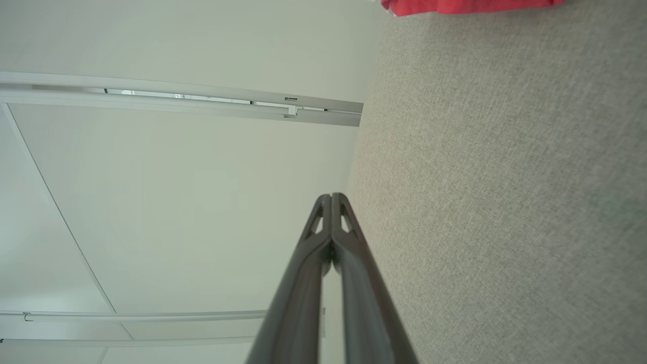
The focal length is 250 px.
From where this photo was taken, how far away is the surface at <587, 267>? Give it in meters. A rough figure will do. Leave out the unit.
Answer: 0.11
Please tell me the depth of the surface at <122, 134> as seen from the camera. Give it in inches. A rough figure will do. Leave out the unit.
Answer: 26
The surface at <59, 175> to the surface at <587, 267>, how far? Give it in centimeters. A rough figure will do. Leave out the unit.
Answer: 107
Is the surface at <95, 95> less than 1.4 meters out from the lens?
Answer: yes
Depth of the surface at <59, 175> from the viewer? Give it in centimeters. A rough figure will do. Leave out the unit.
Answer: 69
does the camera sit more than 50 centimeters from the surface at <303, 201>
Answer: yes
